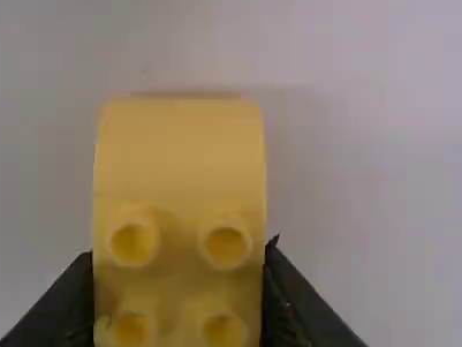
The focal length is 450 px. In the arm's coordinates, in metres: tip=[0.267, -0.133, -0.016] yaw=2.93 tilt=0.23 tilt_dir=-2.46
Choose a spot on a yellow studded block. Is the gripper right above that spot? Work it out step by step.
Yellow studded block: pixel (181, 178)
Going straight down, the gripper lands at: (179, 274)
Error right in the picture ≈ 0.000 m
Error up in the picture ≈ 0.025 m
Picture right, in the arm's axes = (cos(yaw), sin(yaw)) = (cos(2.93), sin(2.93)) = (-0.978, 0.210)
Picture up, in the arm's axes = (-sin(yaw), cos(yaw)) = (-0.210, -0.978)
Move = error right × picture right + error up × picture up = 0.000 × (-0.978, 0.210) + 0.025 × (-0.210, -0.978) = (-0.005, -0.024) m
Target = tip + move = (0.267, -0.133) + (-0.005, -0.024) = (0.262, -0.157) m
Length of the move = √((-0.005)² + (-0.024)²) = 0.025 m
Lined up (within 0.02 m)? 0.025 ≥ 0.02, so no
